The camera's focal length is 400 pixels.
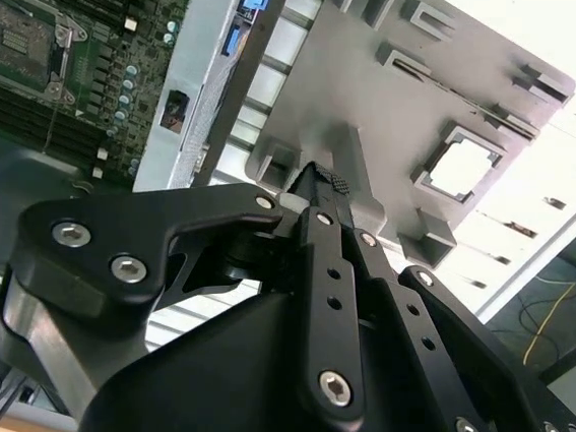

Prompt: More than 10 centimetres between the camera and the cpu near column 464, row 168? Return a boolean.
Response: true

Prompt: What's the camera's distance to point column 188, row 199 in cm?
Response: Looks like 10.2 centimetres.

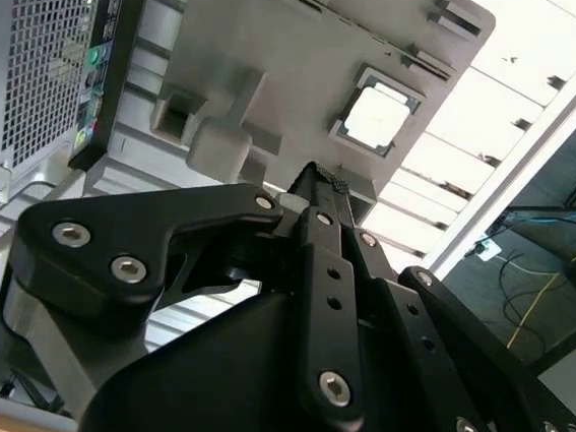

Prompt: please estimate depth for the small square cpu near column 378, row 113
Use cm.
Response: About 32.5 centimetres from the camera.

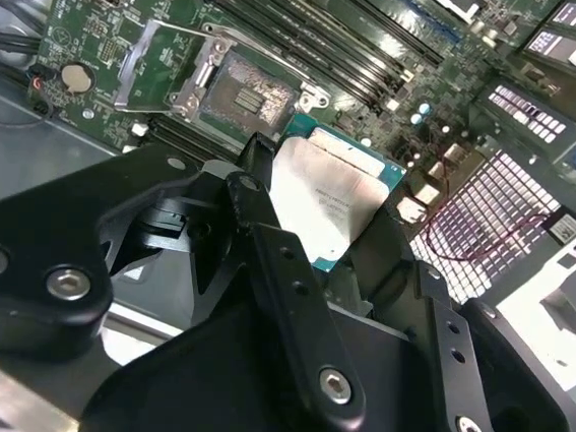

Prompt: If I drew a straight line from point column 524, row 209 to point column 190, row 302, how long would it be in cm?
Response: roughly 20.5 centimetres

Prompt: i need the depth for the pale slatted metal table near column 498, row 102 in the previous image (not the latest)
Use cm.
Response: Roughly 33.6 centimetres.

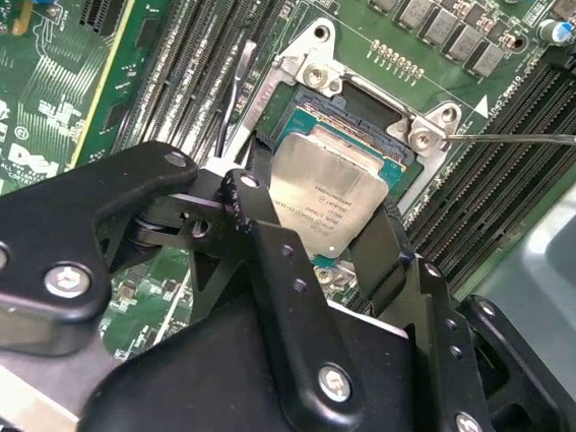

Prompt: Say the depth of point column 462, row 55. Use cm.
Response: I'd say 13.5 centimetres.

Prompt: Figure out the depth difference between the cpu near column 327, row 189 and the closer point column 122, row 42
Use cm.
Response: by 3.3 centimetres

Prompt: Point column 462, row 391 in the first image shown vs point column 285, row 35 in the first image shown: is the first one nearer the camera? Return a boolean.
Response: true

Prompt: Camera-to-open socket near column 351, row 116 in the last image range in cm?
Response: 14.8 centimetres or so.

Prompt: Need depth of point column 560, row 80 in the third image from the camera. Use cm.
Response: 22.9 centimetres or so.

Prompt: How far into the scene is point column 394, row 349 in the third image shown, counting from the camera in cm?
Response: I'd say 8.9 centimetres.

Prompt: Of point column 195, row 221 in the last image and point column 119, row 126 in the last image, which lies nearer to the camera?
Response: Point column 195, row 221 in the last image is the nearer one.

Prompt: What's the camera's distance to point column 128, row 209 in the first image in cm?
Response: Roughly 8.9 centimetres.

